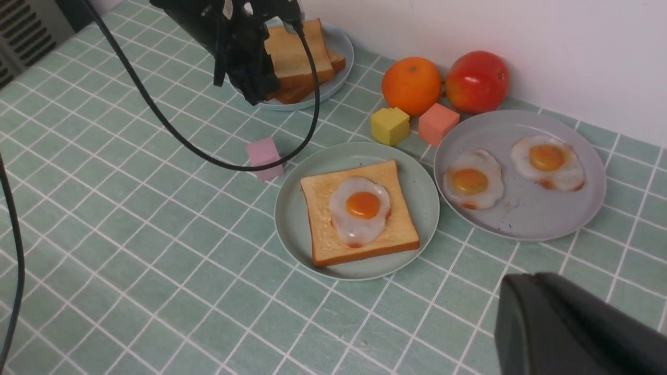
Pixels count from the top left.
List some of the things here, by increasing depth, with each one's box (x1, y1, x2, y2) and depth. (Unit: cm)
1. bread slice: [300, 160, 420, 267], 50.3 cm
2. fried egg: [329, 177, 391, 247], 51.5 cm
3. gray plate: [434, 110, 606, 241], 52.7 cm
4. fried egg: [442, 149, 504, 210], 54.8 cm
5. fried egg: [511, 135, 585, 191], 55.2 cm
6. gray plate: [274, 142, 440, 281], 55.5 cm
7. pink cube: [418, 103, 460, 146], 57.4 cm
8. yellow cube: [370, 108, 410, 146], 58.0 cm
9. pink cube: [246, 138, 284, 181], 58.2 cm
10. orange fruit: [381, 57, 442, 116], 58.8 cm
11. light blue plate: [258, 22, 354, 111], 72.6 cm

